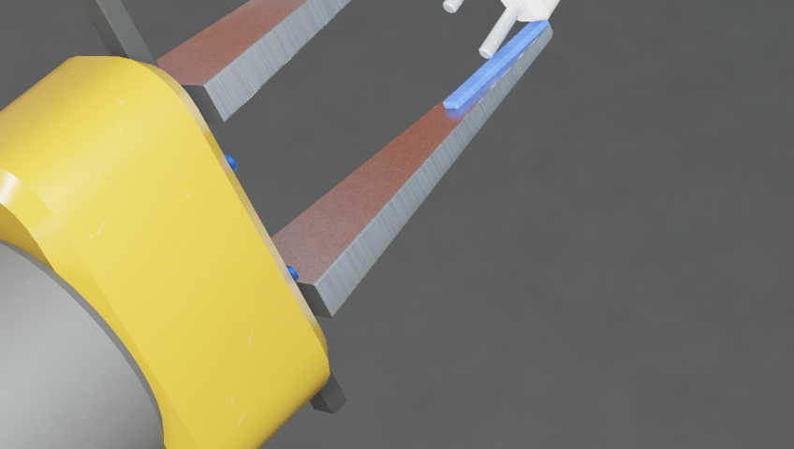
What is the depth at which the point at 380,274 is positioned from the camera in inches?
70.27

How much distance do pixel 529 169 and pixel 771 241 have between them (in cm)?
25.2

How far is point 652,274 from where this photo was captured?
5.794 feet

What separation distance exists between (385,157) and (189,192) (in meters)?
0.09

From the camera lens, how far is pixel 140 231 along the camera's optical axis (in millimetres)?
419

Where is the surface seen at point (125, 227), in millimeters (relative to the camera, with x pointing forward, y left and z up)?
(416, 61, -1)

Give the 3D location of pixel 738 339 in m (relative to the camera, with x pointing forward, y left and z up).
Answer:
(1.715, -0.319, -0.107)

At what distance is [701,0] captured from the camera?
1983 mm

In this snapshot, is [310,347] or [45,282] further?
[310,347]

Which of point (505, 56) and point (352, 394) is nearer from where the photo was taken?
point (505, 56)

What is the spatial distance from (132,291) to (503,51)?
0.510 feet

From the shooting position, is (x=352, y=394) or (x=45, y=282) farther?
(x=352, y=394)

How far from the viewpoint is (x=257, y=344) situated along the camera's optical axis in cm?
44.3

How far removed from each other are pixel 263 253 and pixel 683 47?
155.0 cm

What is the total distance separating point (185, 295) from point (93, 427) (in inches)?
1.64

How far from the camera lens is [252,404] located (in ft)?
1.46

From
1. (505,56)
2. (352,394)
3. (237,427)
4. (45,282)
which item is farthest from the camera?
(352,394)

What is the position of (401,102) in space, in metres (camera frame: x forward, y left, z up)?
(1.919, -0.004, 0.128)

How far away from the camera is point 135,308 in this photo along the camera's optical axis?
16.50 inches

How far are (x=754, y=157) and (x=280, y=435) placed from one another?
55.9 centimetres

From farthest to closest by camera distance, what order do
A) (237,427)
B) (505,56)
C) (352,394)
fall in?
1. (352,394)
2. (505,56)
3. (237,427)

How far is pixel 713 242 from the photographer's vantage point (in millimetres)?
1785

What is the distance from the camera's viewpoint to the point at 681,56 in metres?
1.94
